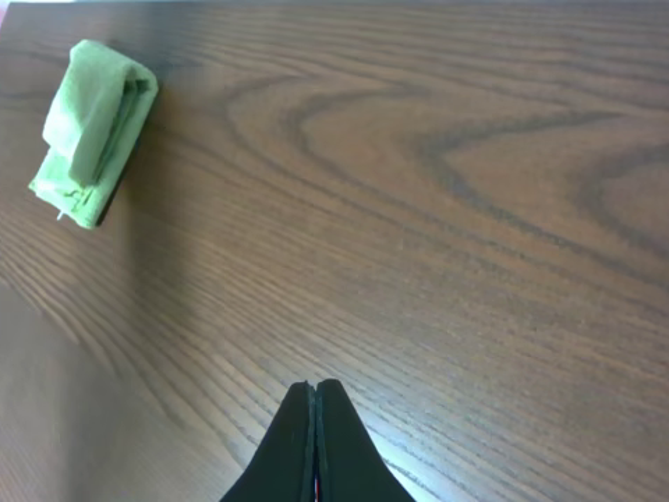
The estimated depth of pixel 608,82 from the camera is 250 mm.
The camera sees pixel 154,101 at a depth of 435 mm.
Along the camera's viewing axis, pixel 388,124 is 308 mm out.
